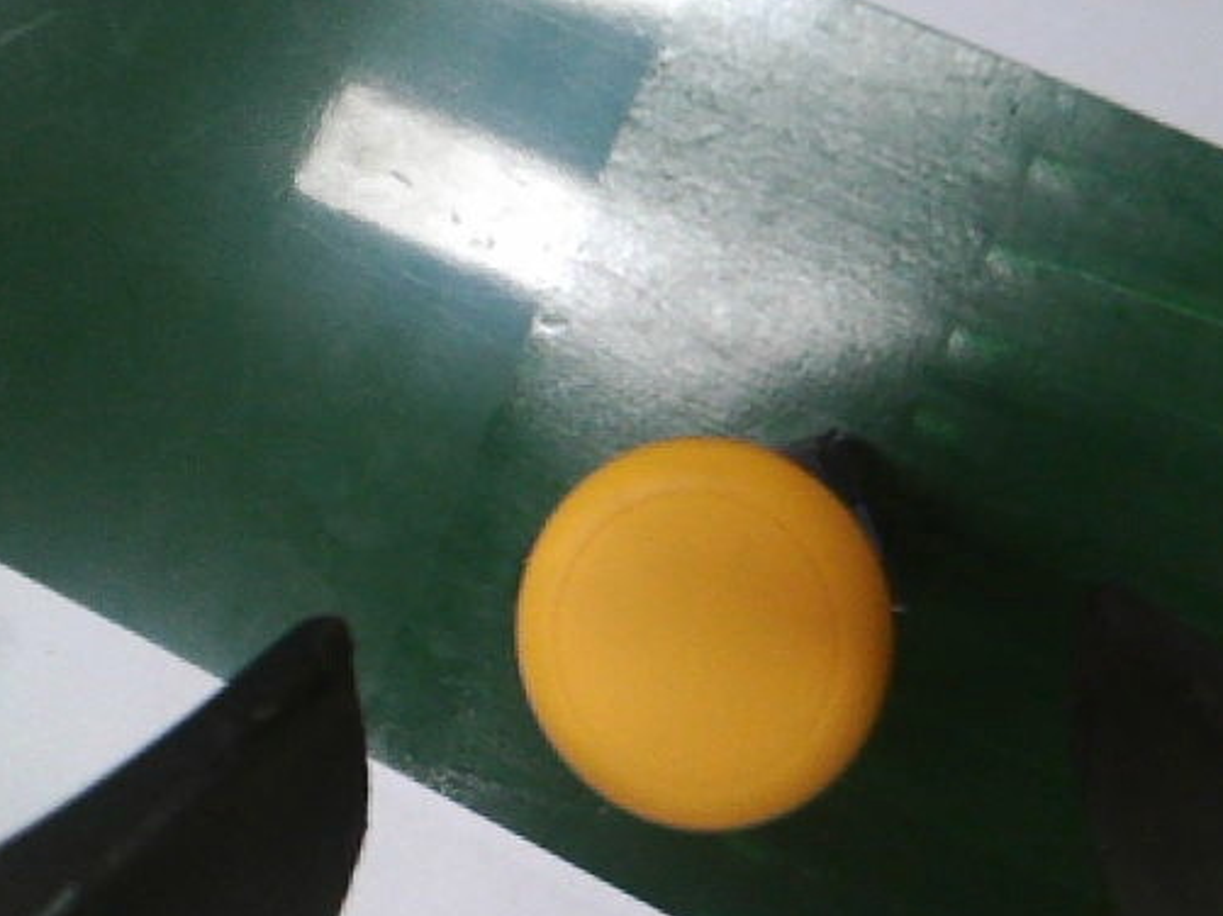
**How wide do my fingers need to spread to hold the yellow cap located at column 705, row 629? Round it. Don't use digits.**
three centimetres

